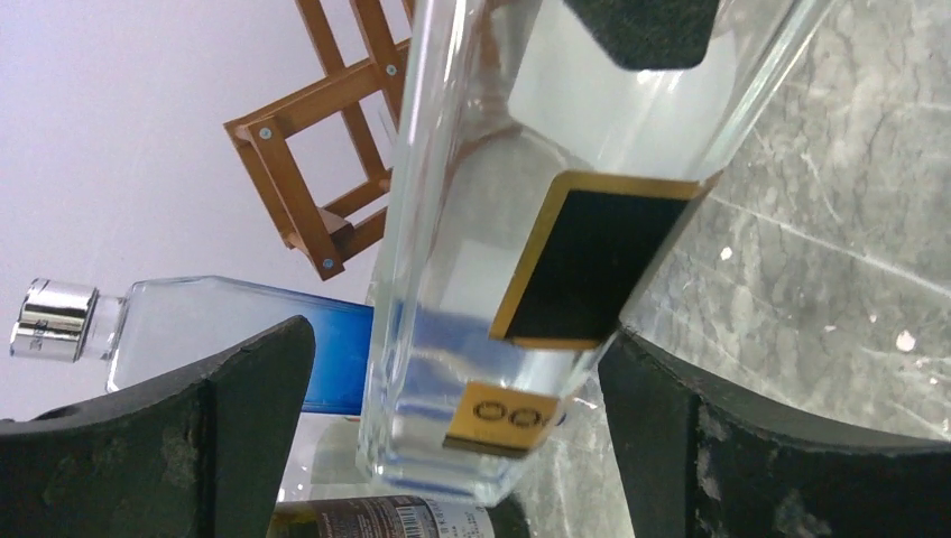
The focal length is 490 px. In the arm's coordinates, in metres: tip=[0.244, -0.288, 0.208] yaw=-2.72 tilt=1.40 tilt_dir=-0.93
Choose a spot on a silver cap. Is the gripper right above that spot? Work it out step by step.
Silver cap: at (47, 335)
Going straight down, the gripper lands at: (743, 396)
Gap right in the picture ≈ -0.142 m
Gap up in the picture ≈ 0.009 m
Picture right, in the arm's axes = (cos(yaw), sin(yaw)) = (cos(-2.72), sin(-2.72)) = (-0.912, -0.409)
Picture up, in the arm's axes = (-sin(yaw), cos(yaw)) = (0.409, -0.912)
Move = gap right · picture right + gap up · picture up = -0.142 · (-0.912, -0.409) + 0.009 · (0.409, -0.912) = (0.133, 0.050) m
Target = tip + move = (0.244, -0.288) + (0.133, 0.050) = (0.377, -0.238) m
Length of the move = √(0.133² + 0.050²) = 0.142 m
Lined up (within 0.02 m)? 0.142 ≥ 0.02, so no
